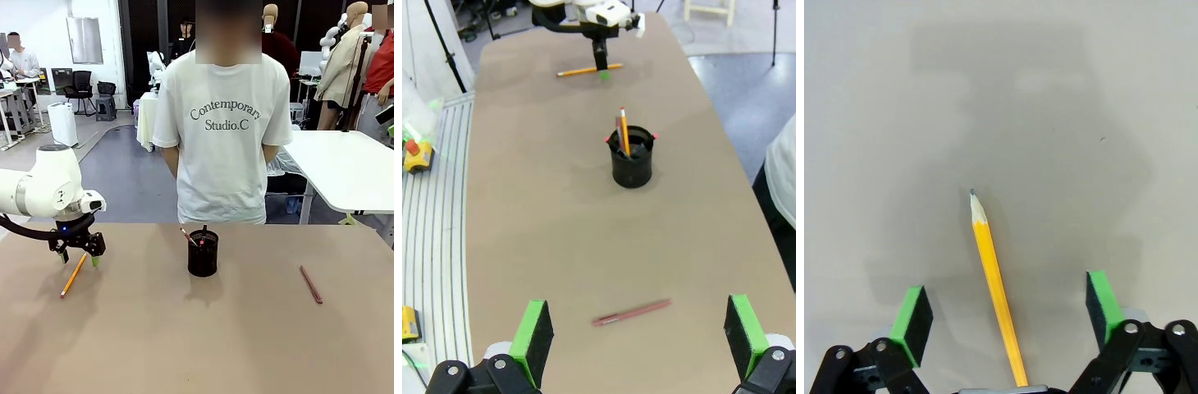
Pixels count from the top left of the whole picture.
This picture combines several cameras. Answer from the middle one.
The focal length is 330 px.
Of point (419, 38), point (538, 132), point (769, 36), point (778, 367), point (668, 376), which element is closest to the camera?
point (778, 367)

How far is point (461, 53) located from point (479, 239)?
5.683ft

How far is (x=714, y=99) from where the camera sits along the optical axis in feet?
6.72

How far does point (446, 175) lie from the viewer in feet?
2.97

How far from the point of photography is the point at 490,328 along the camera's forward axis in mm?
551

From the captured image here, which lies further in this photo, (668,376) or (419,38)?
(419,38)

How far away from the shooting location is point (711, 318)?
519 millimetres

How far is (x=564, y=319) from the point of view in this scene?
54.8 cm

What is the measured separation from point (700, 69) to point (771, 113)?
1.968 feet

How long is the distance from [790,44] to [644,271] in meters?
2.79

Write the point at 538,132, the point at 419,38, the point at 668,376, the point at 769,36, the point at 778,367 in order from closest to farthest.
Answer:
the point at 778,367, the point at 668,376, the point at 538,132, the point at 419,38, the point at 769,36

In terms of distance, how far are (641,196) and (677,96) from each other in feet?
0.98

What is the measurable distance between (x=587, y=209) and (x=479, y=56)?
2457 millimetres

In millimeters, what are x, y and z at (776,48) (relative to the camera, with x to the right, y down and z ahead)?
(1446, -1270, 2296)

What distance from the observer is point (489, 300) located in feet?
1.89

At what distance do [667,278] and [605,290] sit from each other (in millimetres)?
112

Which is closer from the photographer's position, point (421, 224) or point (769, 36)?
point (421, 224)

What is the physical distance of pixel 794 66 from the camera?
218.7 cm

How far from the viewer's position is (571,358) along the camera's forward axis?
1.681ft

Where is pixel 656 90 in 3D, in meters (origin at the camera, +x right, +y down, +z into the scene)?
(0.140, -0.269, 0.797)

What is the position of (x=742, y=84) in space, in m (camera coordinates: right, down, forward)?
(1.001, -0.816, 2.104)

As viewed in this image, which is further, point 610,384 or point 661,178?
point 661,178

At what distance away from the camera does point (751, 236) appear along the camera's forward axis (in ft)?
1.92
